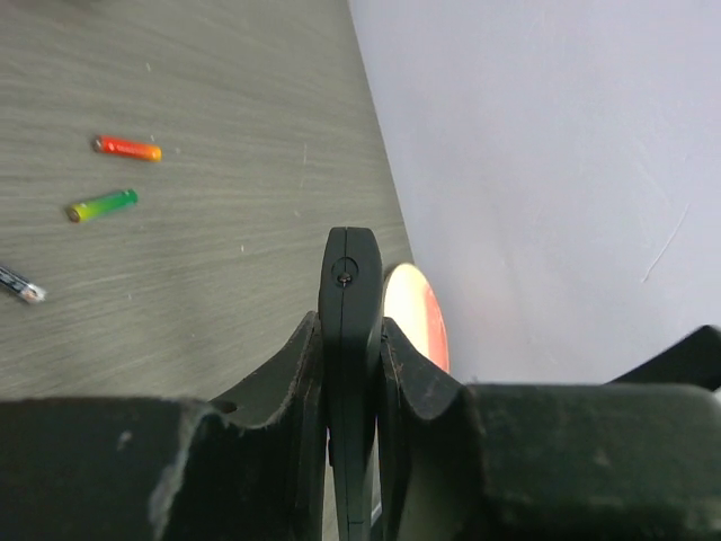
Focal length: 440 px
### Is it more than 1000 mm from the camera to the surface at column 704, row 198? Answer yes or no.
no

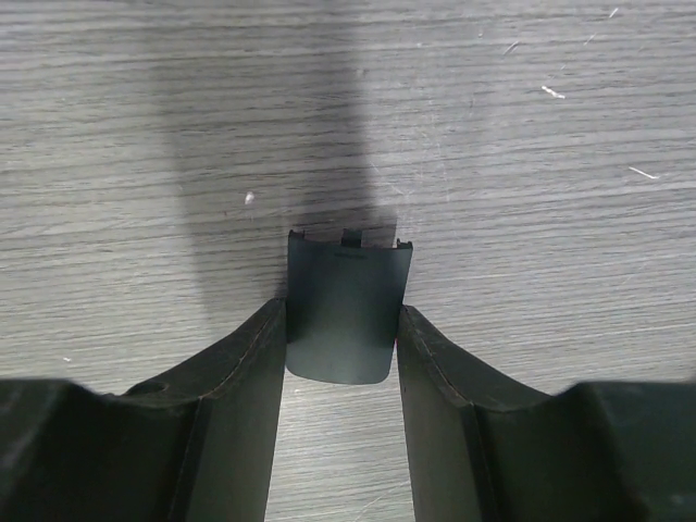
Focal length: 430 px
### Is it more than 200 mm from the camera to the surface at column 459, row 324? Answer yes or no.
no

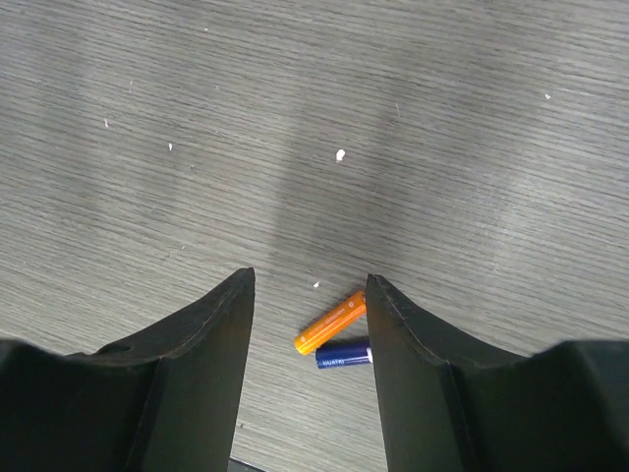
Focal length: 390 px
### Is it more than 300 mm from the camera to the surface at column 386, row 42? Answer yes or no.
no

